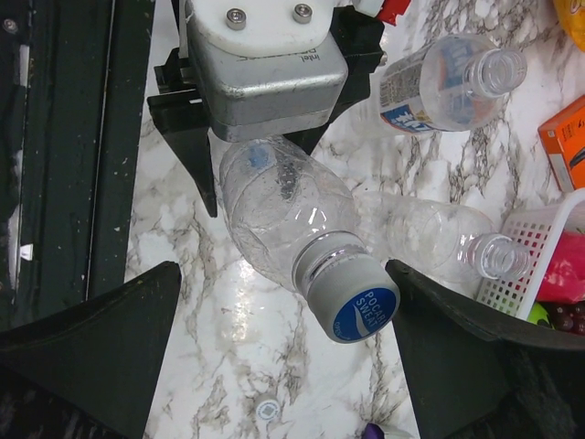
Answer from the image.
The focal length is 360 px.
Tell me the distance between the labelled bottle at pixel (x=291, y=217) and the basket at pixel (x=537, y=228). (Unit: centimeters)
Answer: About 38.1 centimetres.
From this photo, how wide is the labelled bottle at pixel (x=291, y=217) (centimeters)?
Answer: About 5.4 centimetres.
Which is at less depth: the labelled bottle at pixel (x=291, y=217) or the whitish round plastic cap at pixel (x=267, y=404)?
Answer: The labelled bottle.
